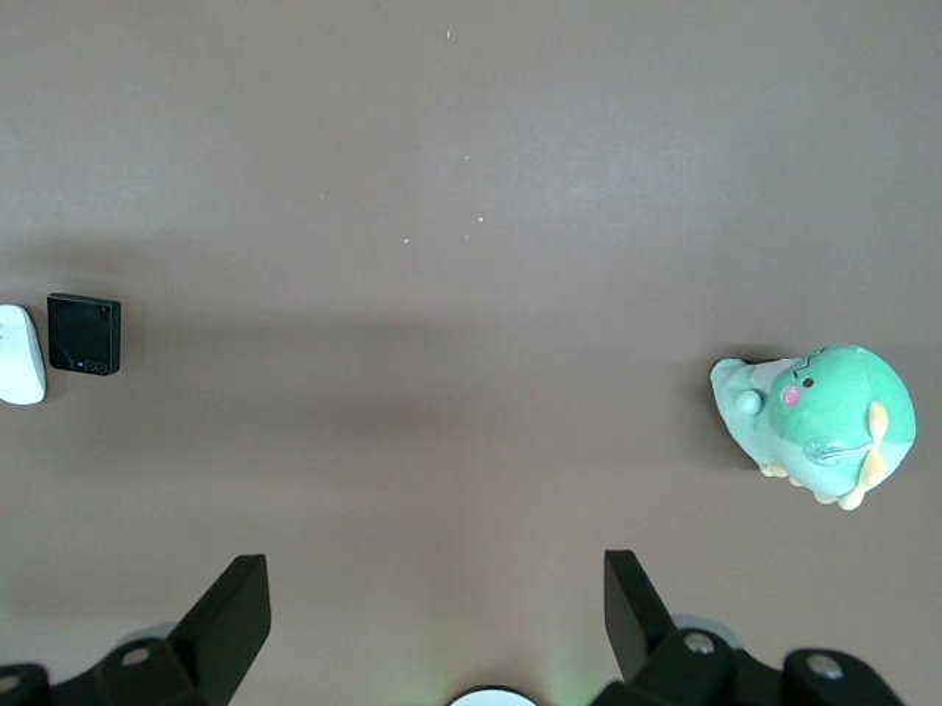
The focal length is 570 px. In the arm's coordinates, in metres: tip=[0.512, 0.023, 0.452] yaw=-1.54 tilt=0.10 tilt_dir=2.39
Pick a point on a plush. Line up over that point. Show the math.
Plush: at (826, 419)
Going straight down, the gripper lands at: (490, 332)
Offset right in the image ≈ 0.273 m
Offset up in the image ≈ -0.046 m
Image right, in the arm's axes = (cos(yaw), sin(yaw)) = (cos(-1.54), sin(-1.54)) = (0.031, -1.000)
Image up, in the arm's axes = (-sin(yaw), cos(yaw)) = (1.000, 0.031)
Move = offset right * image right + offset up * image up = 0.273 * (0.031, -1.000) + (-0.046) * (1.000, 0.031) = (-0.038, -0.274) m
New position = tip + move = (0.512, 0.023) + (-0.038, -0.274) = (0.474, -0.251) m
Distance to move = sqrt((-0.038)^2 + (-0.274)^2) = 0.277 m
Lined up before the move (within 0.02 m)? 0.277 >= 0.02, so no
